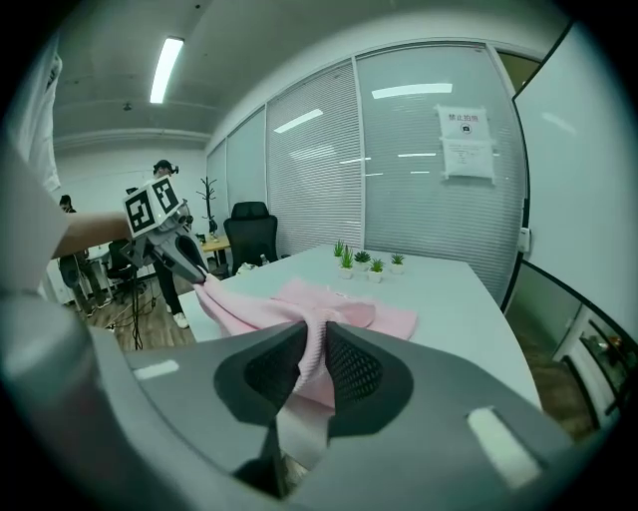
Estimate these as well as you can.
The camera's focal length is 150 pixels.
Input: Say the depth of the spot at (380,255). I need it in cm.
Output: Roughly 88.9 centimetres from the viewpoint.
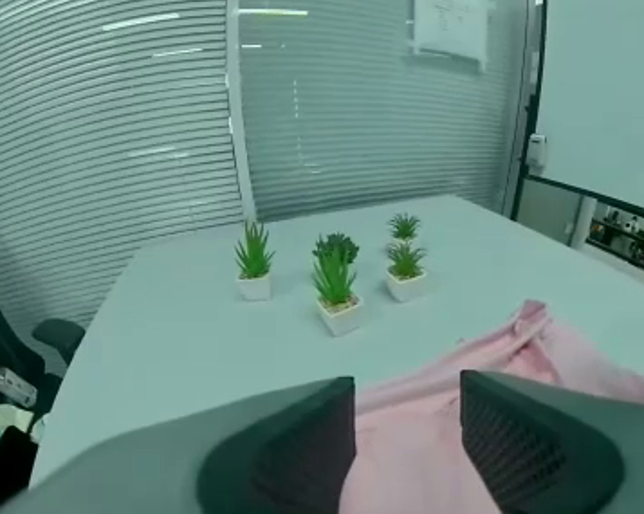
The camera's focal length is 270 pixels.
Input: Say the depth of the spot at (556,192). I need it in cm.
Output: Roughly 124.7 centimetres from the viewpoint.
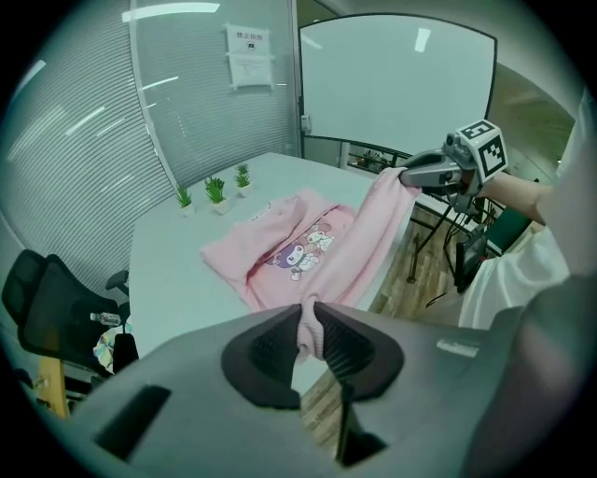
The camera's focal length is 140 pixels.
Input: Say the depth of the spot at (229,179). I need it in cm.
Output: Roughly 67.6 centimetres from the viewpoint.
